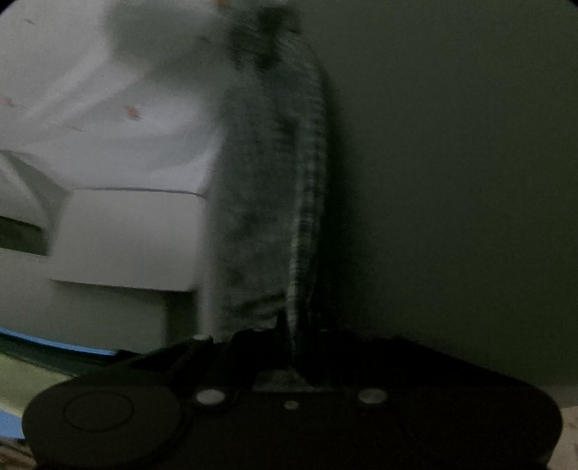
| point (460, 421) depth value (inches) | 1.5 |
| range point (201, 446) to point (424, 405) (inches) | 1.9 |
| true distance point (308, 460) to point (325, 440) (inches) | 0.2 |
| point (144, 432) distance from lens (inches) | 1.5 |
| point (201, 446) z-depth (inches) | 1.5 |
